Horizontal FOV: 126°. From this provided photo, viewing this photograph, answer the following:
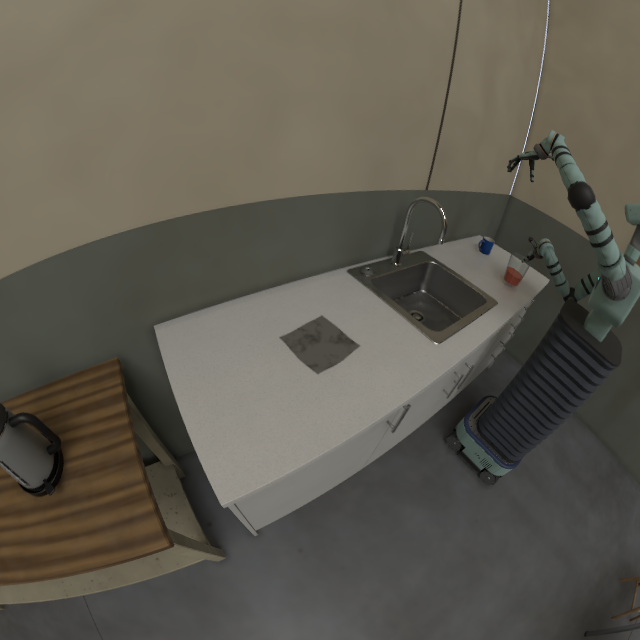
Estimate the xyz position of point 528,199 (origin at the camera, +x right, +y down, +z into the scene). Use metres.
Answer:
(1.594, -0.921, 1.683)

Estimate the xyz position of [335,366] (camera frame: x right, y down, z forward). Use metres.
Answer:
(0.044, 0.131, 0.809)

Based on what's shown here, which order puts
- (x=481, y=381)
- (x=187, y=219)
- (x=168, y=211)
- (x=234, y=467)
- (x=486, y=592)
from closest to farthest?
(x=234, y=467)
(x=168, y=211)
(x=187, y=219)
(x=486, y=592)
(x=481, y=381)

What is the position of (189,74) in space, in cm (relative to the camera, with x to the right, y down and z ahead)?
(-31.4, -59.2, 47.1)

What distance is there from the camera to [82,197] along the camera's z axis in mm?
500

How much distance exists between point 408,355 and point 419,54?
44.33 inches

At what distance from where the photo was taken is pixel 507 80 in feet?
3.332

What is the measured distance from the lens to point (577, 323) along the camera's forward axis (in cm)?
85.6

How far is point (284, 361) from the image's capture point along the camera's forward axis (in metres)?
0.804

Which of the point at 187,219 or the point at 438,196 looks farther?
the point at 438,196

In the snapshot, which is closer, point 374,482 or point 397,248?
point 397,248

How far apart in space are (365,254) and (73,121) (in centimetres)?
117.7

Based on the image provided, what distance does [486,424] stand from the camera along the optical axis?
1323 millimetres

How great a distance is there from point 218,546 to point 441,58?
2380mm

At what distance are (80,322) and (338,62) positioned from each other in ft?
3.646

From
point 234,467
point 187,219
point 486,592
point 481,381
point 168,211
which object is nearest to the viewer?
point 234,467

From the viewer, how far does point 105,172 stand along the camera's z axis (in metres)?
0.504

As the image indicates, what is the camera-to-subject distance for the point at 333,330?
919 mm

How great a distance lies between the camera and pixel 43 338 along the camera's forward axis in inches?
23.65

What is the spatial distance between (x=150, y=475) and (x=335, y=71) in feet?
5.794

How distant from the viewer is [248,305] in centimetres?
97.4

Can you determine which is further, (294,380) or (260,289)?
(260,289)

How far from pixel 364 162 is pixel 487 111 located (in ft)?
3.104
